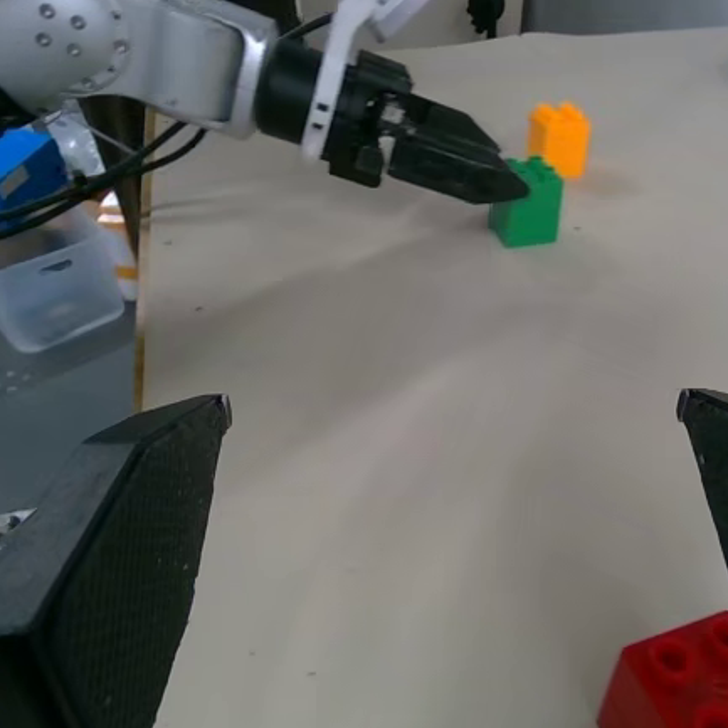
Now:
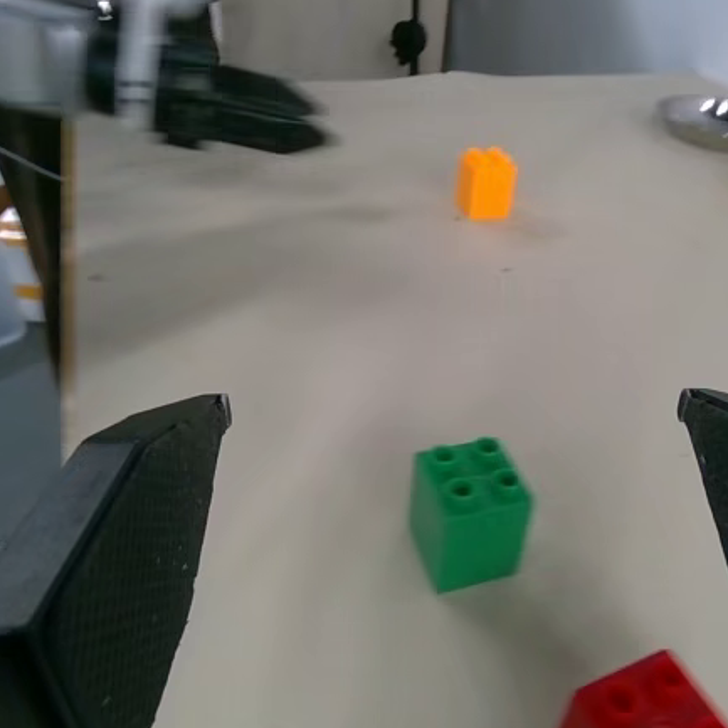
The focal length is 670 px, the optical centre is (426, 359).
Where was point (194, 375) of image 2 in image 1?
[257, 334]
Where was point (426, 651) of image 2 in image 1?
[475, 605]
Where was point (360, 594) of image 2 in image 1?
[410, 547]
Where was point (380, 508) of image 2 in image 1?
[435, 463]
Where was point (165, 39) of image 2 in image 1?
moved
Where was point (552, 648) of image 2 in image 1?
[608, 608]
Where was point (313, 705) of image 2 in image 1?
[358, 652]
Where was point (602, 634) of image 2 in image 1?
[664, 597]
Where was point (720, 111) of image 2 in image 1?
out of view
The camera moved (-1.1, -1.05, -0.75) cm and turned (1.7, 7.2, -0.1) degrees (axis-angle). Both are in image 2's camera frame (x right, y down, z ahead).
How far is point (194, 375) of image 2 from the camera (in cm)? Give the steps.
In image 1: (257, 334)
Lens distortion: small
Without the rotation = (257, 334) rotated by (-1.7, -7.2, 0.1) degrees = (164, 353)
Parallax in x = 164 - 194 = -30 px
Pixels from centre = 164 - 426 = -262 px
Depth = (focal length × move right - pixels from centre × move ahead) / parallax = (670 × (-1.1) - (-262) × (-0.75)) / (-30) = (-737 - 196.5) / (-30) = -933.5 / (-30) = 31.1 cm
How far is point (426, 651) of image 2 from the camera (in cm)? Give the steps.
In image 1: (475, 605)
Lens distortion: small
Without the rotation = (475, 605) rotated by (-1.7, -7.2, 0.1) degrees = (390, 628)
Parallax in x = 390 - 426 = -36 px
Pixels from centre = 390 - 426 = -36 px
Depth = (focal length × move right - pixels from centre × move ahead) / parallax = (670 × (-1.1) - (-36) × (-0.75)) / (-36) = (-737 - 27) / (-36) = -764 / (-36) = 21.2 cm
